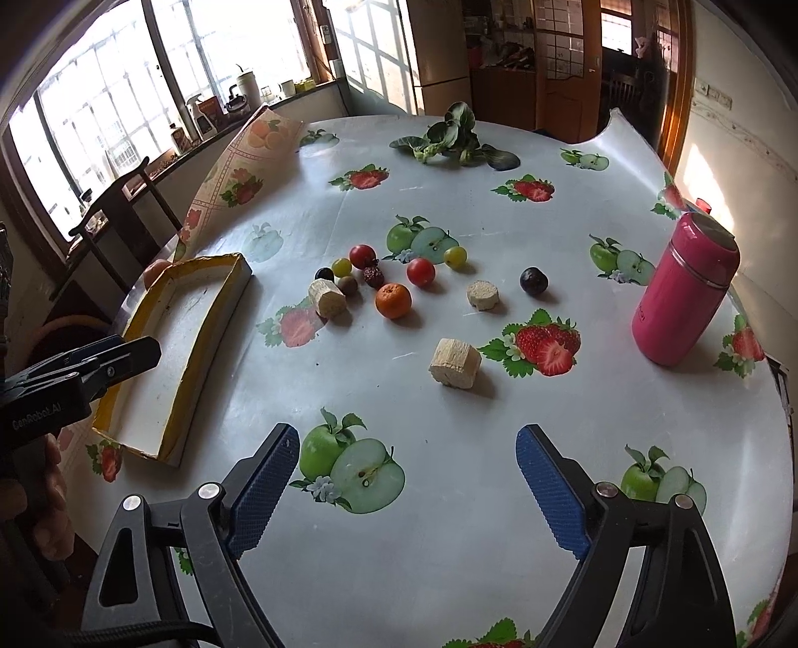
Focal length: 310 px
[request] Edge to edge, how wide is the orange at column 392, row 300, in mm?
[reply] About 34 mm
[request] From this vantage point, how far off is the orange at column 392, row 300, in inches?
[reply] About 11.3 in
